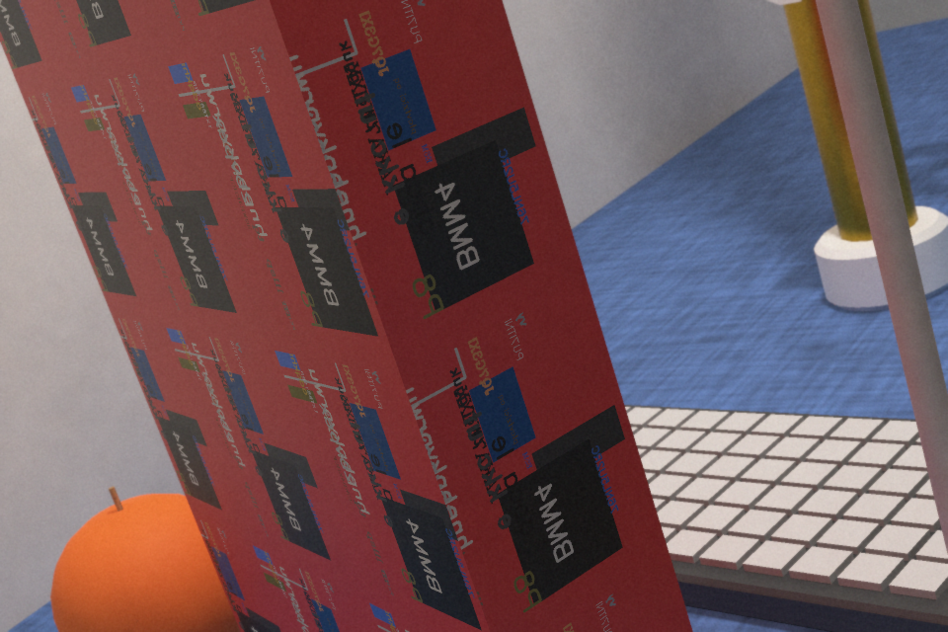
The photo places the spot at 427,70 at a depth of 30.5 cm.
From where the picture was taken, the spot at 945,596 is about 43.8 cm away.
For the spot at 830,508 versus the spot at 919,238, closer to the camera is the spot at 830,508.
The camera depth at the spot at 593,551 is 34.1 cm.
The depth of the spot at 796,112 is 123.2 cm.
